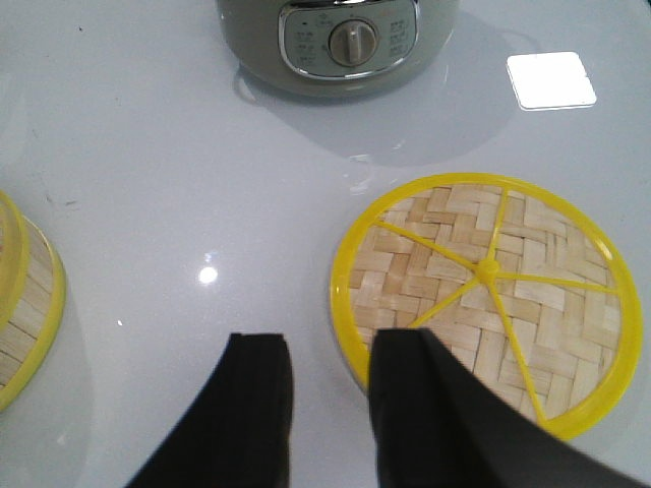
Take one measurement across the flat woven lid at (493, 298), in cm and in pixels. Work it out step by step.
Actual size ≈ 22.2 cm
Edge pixels: (333, 258), (642, 335)
Size in the image = √((642 - 333)² + (335 - 258)²) = 318 px
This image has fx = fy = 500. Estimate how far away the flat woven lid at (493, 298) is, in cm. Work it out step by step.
Depth = focal length × actual size / size in the image = 500 × 22.2 / 318 = 34.9 cm
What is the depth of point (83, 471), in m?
0.338
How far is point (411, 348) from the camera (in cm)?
10.1
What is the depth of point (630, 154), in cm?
45.8
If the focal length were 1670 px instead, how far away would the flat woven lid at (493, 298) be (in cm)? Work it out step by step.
Depth = focal length × actual size / size in the image = 1670 × 22.2 / 318 = 116.6 cm
